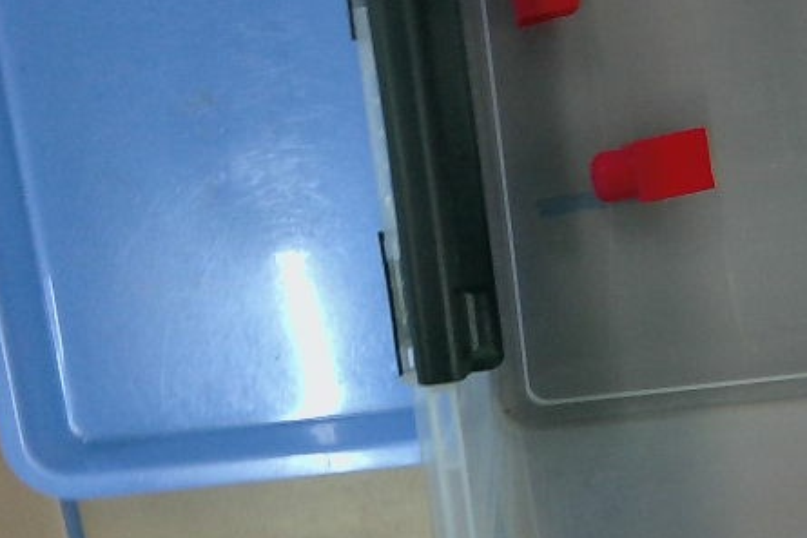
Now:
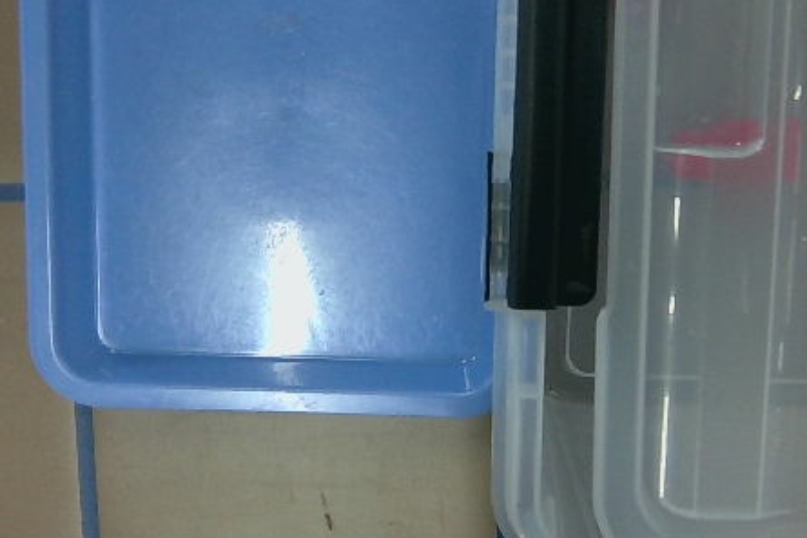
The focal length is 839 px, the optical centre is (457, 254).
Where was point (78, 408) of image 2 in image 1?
[63, 503]
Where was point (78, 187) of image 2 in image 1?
[27, 292]
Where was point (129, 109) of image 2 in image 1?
[64, 209]
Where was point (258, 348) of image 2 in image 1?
[225, 421]
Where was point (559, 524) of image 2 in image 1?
out of view
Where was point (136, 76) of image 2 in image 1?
[66, 176]
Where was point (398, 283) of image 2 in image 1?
[349, 338]
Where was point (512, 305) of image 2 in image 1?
[420, 380]
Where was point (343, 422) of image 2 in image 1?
[318, 480]
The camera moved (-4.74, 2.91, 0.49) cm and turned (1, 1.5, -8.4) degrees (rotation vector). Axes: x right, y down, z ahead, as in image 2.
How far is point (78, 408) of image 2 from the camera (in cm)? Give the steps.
Match in image 1: (63, 503)
Lens distortion: small
Without the rotation = (63, 503) rotated by (-1, -1.5, 8.4) degrees = (0, 459)
Disparity in x = 0 − 78 = -78 px
Pixels from centre = 0 − 457 = -457 px
Depth = (focal length × move right − pixels from centre × move ahead) / disparity = (839 × (-4.74) − (-457) × 0.49) / (-78) = (-3976.86 − (-223.93)) / (-78) = -3752.93 / (-78) = 48.1 cm
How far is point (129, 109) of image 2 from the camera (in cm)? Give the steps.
Match in image 1: (64, 209)
Lens distortion: small
Without the rotation = (64, 209) rotated by (-1, -1.5, 8.4) degrees = (47, 164)
Disparity in x = 47 − 129 = -82 px
Pixels from centre = 47 − 457 = -410 px
Depth = (focal length × move right − pixels from centre × move ahead) / disparity = (839 × (-4.74) − (-410) × 0.49) / (-82) = (-3976.86 − (-200.9)) / (-82) = -3775.96 / (-82) = 46.0 cm
